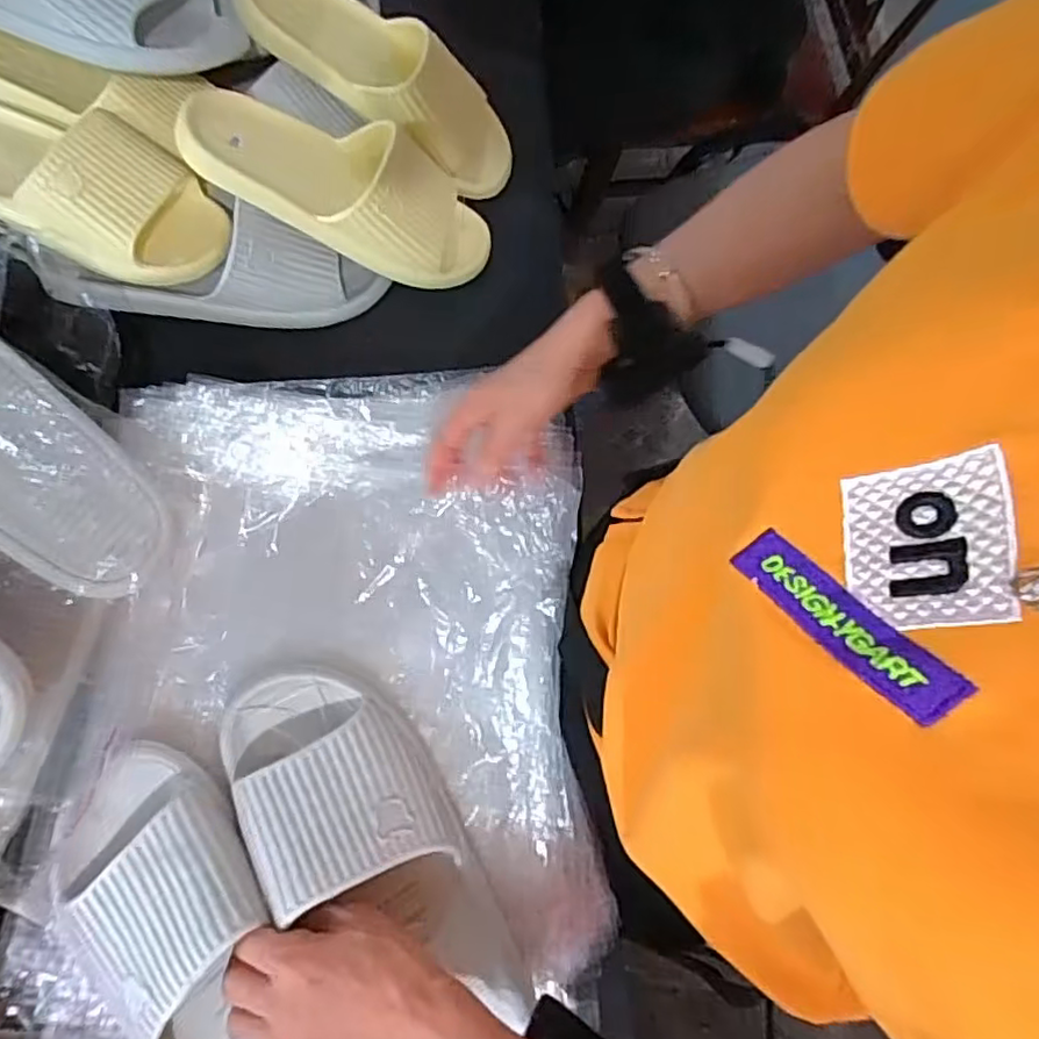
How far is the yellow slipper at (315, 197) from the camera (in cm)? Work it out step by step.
Edge pixels: (191, 95), (489, 256)
Physical span across the line of sight ≈ 27.4 cm
Apparent span = √((489 − 191)² + (256 − 95)²) = 339 px
Focal length ≈ 700 px
Distance from the camera = focal length × physical span / apparent span = 700 × 27.4 / 339 = 56.6 cm
